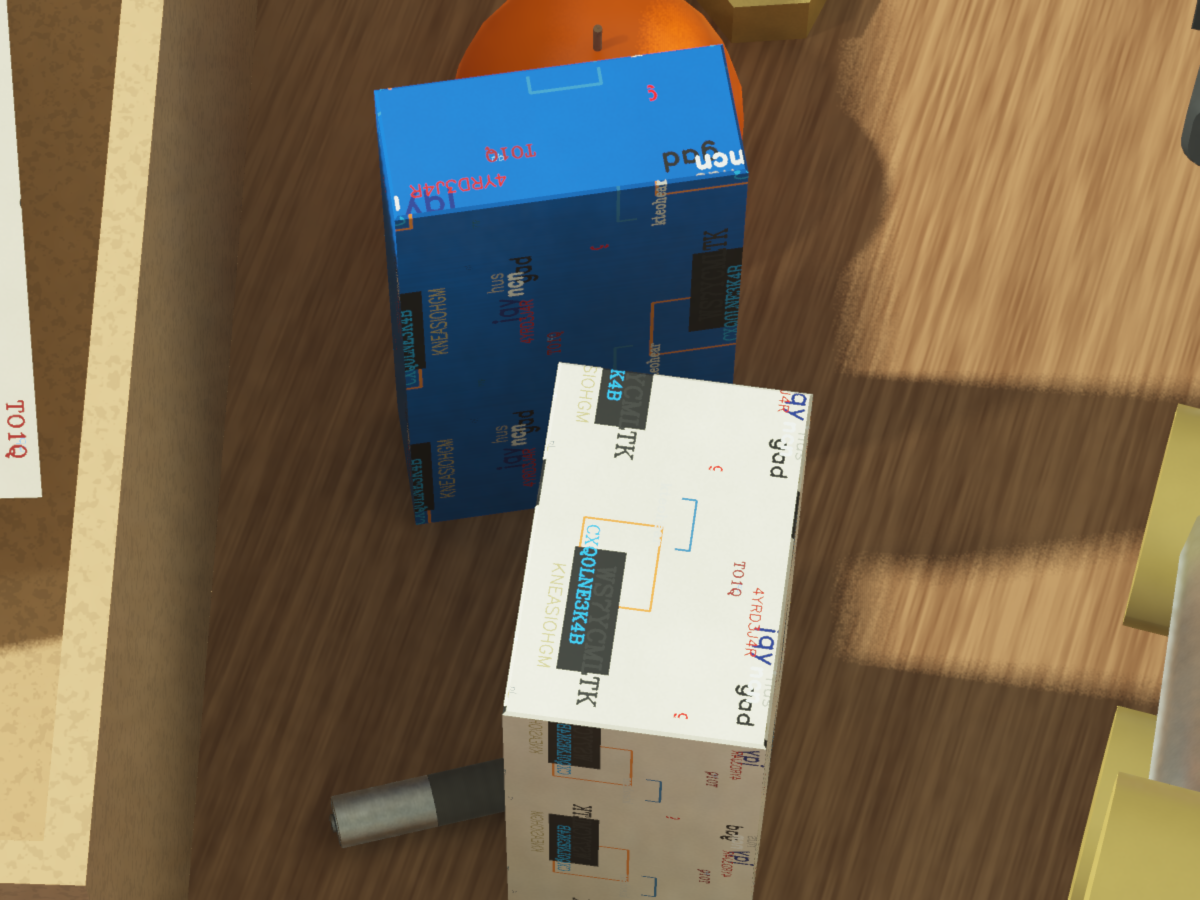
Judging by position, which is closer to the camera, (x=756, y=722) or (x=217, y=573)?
(x=756, y=722)

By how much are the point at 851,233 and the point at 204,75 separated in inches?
8.52

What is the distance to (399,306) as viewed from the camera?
1.151m

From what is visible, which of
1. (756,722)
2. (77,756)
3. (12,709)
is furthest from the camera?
(12,709)

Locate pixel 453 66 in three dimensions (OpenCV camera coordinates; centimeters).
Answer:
(-4.3, -11.3, 132.7)

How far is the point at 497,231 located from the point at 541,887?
0.572ft

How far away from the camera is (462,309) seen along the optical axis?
1150 mm

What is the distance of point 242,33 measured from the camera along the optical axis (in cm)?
129.0

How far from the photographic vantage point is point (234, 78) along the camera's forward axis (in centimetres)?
127.0

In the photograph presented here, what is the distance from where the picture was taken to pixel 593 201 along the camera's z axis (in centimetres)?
111.0

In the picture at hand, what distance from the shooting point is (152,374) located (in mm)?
1081

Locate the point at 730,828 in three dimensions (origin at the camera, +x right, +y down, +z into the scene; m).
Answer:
(0.032, 0.093, 1.108)

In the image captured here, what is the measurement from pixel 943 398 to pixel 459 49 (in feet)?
0.593

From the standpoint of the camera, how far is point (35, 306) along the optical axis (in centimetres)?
128.7

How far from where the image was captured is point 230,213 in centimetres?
127.1

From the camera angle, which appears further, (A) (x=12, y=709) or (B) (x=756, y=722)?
(A) (x=12, y=709)

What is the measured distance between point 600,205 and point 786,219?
0.657 feet
